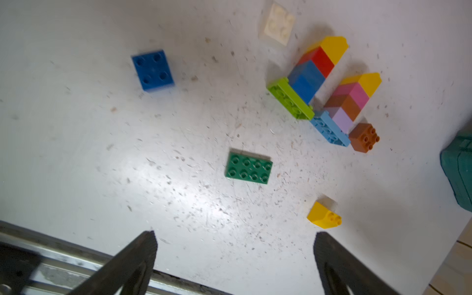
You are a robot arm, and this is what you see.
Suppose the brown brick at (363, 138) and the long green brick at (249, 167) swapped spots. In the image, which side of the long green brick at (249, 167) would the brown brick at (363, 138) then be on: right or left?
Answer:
Left
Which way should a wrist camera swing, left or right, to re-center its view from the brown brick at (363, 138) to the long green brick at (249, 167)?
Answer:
Left
